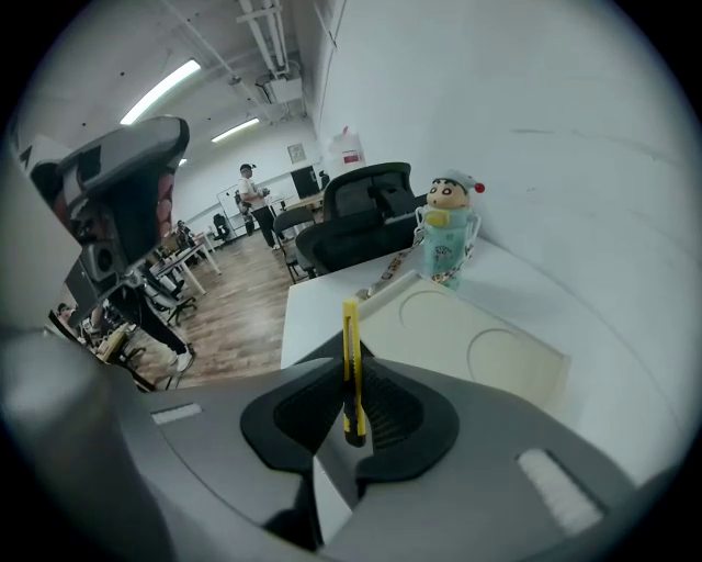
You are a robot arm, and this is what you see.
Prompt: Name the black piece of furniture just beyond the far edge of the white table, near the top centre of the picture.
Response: An office chair

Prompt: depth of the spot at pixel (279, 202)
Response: Approximately 5.340 meters.

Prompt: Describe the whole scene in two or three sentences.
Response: A gripper holds a slim yellow and black tool above a white table, where a shallow cream tray and a teal bottle with a cartoon character top are sitting. Black office chairs stand beyond the table, next to a white wall. In the background is a room with a wood-look floor, ceiling lights, desks and several people.

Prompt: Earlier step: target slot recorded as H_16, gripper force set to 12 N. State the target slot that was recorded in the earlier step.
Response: H_16

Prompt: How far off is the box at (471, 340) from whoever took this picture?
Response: I'd say 0.157 meters.

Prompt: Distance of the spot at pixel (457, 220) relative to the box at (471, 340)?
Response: Straight line: 0.168 meters.

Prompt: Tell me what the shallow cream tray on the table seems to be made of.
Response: It seems to be made of plastic.

